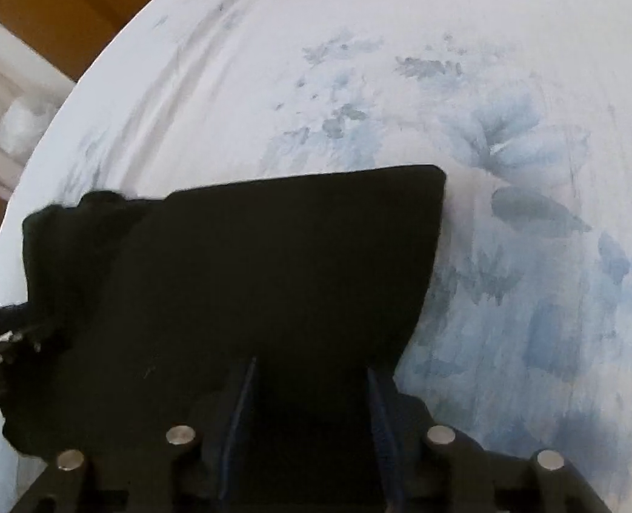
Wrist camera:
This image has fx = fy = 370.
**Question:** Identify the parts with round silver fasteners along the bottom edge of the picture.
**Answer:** The gripper's dark fingers or jaws

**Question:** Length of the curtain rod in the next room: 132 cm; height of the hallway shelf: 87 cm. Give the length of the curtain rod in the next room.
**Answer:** 132 cm

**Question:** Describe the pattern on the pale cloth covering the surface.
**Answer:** It has soft, watercolour-like flowers and leaves in blue and grey-green.

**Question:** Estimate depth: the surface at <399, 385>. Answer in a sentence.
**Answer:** By my estimate, the surface at <399, 385> is 124 mm from the camera.

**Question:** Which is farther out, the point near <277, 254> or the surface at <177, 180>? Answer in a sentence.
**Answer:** Of the point near <277, 254> and the surface at <177, 180>, the more distant from the viewpoint is the surface at <177, 180>.

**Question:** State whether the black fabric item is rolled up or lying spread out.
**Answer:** Lying spread out

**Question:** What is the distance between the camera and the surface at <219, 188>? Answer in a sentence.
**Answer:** The estimated depth of the surface at <219, 188> from the camera is 189 mm.

